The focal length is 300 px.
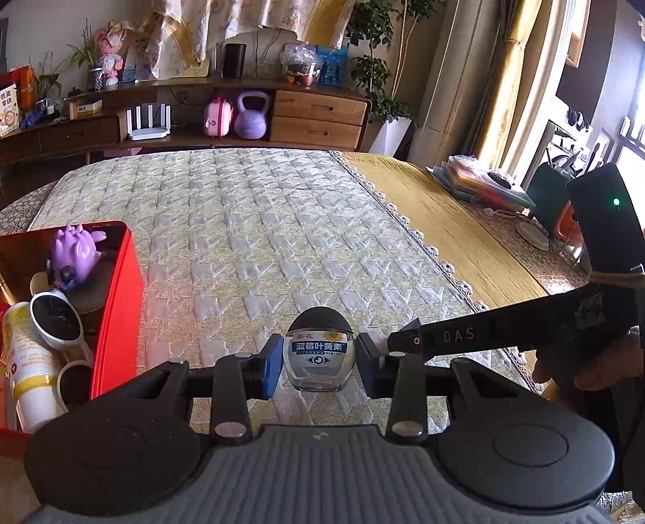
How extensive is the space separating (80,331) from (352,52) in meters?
1.913

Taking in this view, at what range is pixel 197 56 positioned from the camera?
4.083 ft

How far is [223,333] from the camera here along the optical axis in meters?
0.226

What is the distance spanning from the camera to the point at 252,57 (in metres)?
1.443

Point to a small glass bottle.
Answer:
[320,358]

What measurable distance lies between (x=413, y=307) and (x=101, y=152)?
1989mm

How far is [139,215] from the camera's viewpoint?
1.053 feet

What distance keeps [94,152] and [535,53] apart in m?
2.643

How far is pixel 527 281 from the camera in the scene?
36.7 cm

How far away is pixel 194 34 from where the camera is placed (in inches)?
45.29

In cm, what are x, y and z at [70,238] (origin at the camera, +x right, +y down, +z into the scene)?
(-18.2, -2.3, 16.5)

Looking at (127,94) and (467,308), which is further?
(127,94)

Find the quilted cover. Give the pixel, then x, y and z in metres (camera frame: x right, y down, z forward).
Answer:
(250, 225), at (-0.079, -0.050, 0.341)

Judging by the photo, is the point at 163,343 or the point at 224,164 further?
the point at 224,164

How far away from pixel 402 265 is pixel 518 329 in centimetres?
22.3

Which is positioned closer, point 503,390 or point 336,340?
point 503,390

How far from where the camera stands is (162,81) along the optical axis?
1263 millimetres

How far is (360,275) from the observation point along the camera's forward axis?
1.012ft

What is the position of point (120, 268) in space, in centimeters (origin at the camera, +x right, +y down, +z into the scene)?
(-13.8, 0.0, 17.8)
